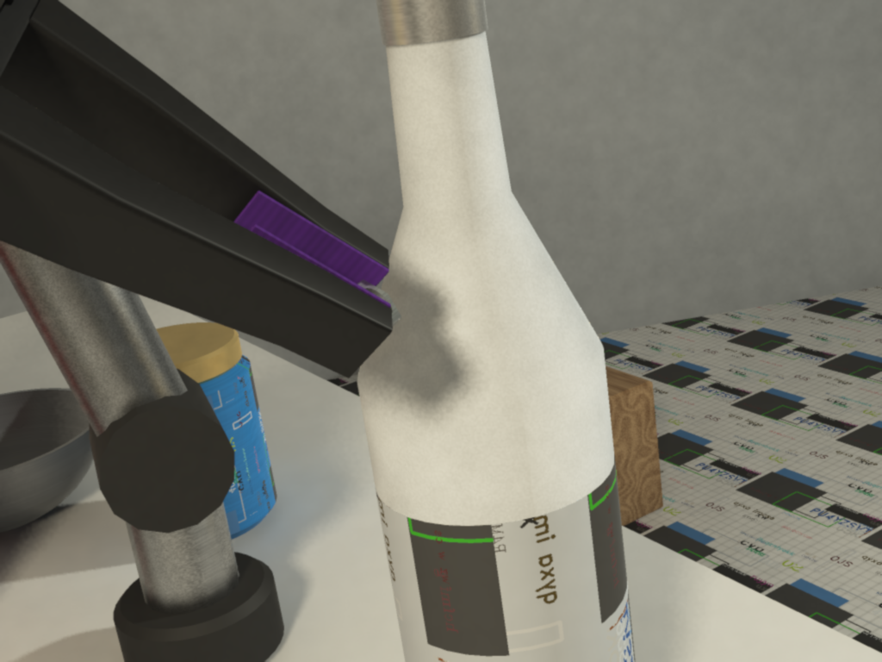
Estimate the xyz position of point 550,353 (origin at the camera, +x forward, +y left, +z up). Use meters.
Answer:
(0.337, -0.031, -0.006)

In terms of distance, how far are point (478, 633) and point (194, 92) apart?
9.148 feet

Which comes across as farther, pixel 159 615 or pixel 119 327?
pixel 159 615

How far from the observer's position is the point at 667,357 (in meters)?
3.065

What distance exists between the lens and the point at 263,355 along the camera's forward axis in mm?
986

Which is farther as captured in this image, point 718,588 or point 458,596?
point 718,588

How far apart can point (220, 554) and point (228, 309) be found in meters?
0.320

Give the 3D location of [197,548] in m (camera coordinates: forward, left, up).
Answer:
(0.538, 0.110, -0.098)

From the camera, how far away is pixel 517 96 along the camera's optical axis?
307.8cm

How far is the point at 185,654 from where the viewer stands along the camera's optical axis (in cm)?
53.3

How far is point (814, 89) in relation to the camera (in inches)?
124.44

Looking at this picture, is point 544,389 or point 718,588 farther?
point 718,588

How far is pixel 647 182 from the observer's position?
3.187 meters

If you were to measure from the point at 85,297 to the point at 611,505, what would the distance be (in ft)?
0.805

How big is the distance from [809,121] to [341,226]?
312.0cm

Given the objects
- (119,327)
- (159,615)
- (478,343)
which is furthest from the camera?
(159,615)

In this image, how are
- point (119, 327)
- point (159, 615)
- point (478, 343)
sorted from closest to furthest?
point (478, 343), point (119, 327), point (159, 615)

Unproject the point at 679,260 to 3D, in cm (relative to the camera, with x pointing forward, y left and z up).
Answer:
(326.5, -65.2, 19.2)

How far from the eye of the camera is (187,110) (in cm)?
26.8

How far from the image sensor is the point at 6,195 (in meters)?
0.222

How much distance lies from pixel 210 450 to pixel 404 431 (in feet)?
0.651

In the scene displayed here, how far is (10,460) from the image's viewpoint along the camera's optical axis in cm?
80.7

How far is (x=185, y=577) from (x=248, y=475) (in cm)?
14.2
